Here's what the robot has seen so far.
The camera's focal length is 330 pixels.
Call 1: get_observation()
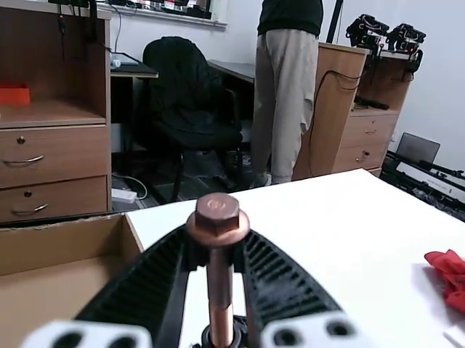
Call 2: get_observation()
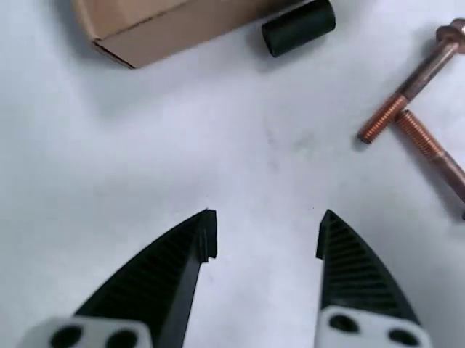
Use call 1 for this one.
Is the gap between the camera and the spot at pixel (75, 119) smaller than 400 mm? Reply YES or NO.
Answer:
NO
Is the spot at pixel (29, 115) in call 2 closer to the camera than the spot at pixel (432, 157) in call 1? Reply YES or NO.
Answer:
YES
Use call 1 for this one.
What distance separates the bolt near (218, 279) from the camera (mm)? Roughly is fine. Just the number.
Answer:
123
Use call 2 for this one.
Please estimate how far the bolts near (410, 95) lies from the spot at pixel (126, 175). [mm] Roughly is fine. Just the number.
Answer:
170
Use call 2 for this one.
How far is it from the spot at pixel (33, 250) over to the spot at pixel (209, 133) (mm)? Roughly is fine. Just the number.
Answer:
134
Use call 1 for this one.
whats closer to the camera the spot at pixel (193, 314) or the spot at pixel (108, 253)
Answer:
spot at pixel (193, 314)
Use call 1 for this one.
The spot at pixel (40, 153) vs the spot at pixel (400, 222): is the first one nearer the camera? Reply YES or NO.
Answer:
NO
